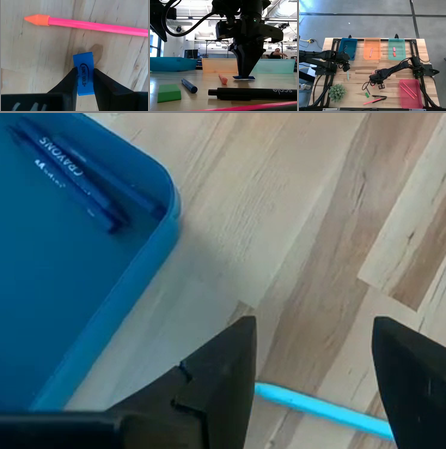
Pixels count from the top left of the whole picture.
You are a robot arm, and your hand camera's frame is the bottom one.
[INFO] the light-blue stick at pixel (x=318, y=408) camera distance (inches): 9.0
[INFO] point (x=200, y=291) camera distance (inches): 9.5
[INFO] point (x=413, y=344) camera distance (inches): 3.2
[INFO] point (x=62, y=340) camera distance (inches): 9.8
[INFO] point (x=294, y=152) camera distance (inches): 9.5
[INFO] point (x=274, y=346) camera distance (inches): 9.3
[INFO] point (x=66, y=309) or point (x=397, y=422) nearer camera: point (x=397, y=422)
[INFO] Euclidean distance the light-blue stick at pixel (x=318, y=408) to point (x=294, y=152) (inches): 6.3
